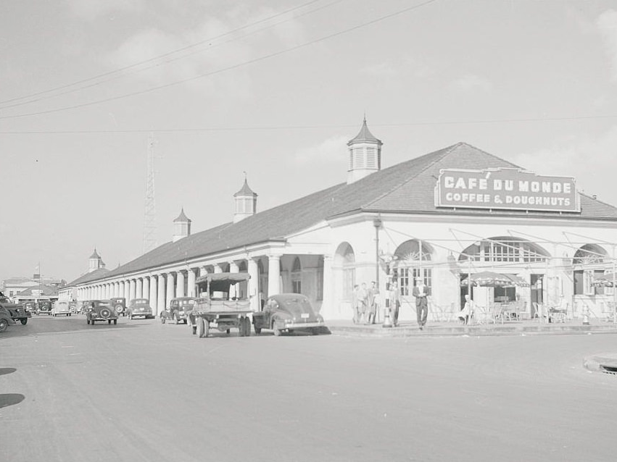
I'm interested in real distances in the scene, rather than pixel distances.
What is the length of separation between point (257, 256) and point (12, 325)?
44.9 feet

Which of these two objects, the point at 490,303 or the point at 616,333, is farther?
the point at 490,303

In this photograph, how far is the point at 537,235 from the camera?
36621mm

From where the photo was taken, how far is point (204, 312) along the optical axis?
27.4m

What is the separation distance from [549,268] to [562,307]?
2.99 meters

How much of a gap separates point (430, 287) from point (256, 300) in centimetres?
1138

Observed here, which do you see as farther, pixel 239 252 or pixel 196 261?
pixel 196 261

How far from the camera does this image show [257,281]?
41.5 meters

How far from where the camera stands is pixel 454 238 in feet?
116

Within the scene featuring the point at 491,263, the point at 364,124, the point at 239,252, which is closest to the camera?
the point at 491,263

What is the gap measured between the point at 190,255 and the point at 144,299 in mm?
7057

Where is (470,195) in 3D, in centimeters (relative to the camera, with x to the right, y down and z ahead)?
(773, -168, 3556)

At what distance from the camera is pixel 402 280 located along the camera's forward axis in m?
35.9

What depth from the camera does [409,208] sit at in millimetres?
34882

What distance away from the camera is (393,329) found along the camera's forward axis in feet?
87.0

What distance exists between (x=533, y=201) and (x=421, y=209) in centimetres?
589

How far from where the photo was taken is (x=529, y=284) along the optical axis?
33047 millimetres

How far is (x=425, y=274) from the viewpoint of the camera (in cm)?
3580

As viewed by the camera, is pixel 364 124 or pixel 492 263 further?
pixel 364 124

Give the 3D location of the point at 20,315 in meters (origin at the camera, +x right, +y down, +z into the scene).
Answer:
(-18.76, 5.51, 48.23)

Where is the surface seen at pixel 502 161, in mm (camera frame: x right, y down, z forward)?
(10342, -3738, 39739)

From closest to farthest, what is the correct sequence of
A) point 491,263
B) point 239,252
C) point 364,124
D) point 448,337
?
1. point 448,337
2. point 491,263
3. point 239,252
4. point 364,124

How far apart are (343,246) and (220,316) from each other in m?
11.5
